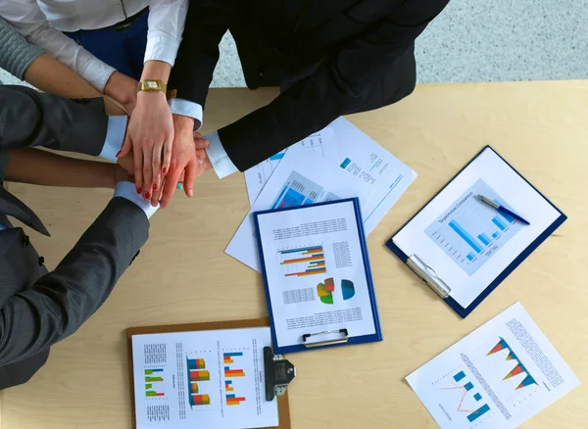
Depth of the blue clipboard seen at (510,267) from the viewer? [feet] Reply in plain English.
=> Relative to the camera, the blue clipboard seen at (510,267) sits at a depth of 5.6 feet.
Depth to the shirt cuff seen at (219,157), please. [feet] Reply in plain English.
=> The camera is separated from the shirt cuff seen at (219,157) by 5.4 feet.
How far is the document with charts seen at (318,273) located from the clipboard clip seen at (276,373)? [feet] Reply in plain English.
=> From the document with charts seen at (318,273) to the clipboard clip seen at (276,373) it is 0.7 feet.
Distance between the shirt cuff seen at (219,157) and the blue clipboard seen at (510,267) please
[feet] Reply in plain English.
=> The 3D distance between the shirt cuff seen at (219,157) and the blue clipboard seen at (510,267) comes to 2.2 feet.
